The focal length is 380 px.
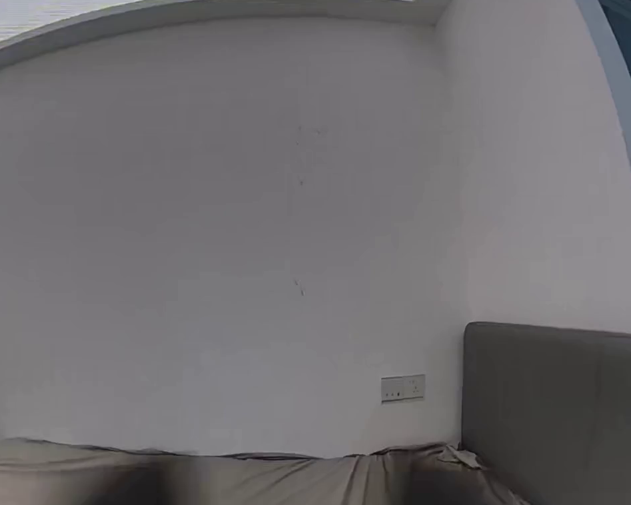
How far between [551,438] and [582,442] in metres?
0.127

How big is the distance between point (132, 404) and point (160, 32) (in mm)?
1627

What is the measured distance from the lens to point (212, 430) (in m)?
1.284

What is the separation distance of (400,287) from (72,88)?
5.511 feet

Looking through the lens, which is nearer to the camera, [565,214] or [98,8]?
[565,214]

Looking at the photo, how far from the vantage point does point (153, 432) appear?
1.260 meters

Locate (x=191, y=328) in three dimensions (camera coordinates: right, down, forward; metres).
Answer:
(-0.457, 0.274, 1.328)

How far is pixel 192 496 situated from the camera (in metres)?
0.942

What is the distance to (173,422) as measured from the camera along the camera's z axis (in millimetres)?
1274

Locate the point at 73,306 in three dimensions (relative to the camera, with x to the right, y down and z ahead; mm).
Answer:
(-960, 194, 1294)

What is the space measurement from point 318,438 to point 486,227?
100.6 cm

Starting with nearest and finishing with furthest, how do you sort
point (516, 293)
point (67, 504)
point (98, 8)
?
point (67, 504), point (516, 293), point (98, 8)

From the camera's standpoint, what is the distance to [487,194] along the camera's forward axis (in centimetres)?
130.3

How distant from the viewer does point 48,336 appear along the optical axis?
126.6cm

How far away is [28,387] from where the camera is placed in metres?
1.226

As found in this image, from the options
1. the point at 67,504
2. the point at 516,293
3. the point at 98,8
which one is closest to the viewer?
the point at 67,504

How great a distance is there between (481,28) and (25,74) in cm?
204.1

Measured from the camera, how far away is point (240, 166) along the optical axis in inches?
56.03

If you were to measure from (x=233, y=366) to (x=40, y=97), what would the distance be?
1541 millimetres

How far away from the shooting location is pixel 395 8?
4.924 feet

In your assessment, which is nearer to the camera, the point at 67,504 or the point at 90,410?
the point at 67,504

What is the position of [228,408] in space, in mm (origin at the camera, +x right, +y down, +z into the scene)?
(-320, 579, 1301)
